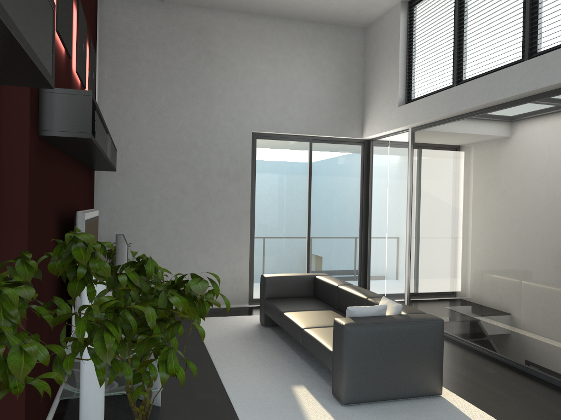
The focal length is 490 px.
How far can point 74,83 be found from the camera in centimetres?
460

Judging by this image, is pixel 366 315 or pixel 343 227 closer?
pixel 366 315

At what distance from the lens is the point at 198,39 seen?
7.20 m

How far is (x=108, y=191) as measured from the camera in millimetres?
6881

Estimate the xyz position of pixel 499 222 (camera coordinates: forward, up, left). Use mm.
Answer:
(5124, -130, -2308)

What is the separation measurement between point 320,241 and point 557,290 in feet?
13.1

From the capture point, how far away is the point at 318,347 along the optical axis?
430 centimetres

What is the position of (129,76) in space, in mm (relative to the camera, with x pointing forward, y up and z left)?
(6936, 1904, 2155)

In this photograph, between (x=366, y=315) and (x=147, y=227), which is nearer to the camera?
(x=366, y=315)

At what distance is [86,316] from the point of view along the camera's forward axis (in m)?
0.99

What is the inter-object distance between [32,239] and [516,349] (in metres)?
4.48

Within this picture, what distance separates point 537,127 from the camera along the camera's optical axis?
4.65 meters

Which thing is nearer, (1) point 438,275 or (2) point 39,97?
(2) point 39,97

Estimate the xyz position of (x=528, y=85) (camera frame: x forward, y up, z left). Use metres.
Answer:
(4.57, 1.18, -2.33)

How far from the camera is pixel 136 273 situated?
1.41 metres

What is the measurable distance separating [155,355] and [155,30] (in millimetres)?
6826

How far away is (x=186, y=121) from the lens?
23.5ft

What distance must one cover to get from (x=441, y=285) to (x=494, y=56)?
275 cm

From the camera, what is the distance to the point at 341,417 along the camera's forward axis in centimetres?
361

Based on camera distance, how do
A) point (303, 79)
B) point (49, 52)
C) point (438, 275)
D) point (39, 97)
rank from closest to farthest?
point (49, 52) → point (39, 97) → point (438, 275) → point (303, 79)

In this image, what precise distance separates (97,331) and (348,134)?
284 inches

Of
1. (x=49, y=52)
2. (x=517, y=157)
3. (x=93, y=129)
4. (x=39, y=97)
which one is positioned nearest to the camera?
(x=49, y=52)

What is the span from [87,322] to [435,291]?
5.76m
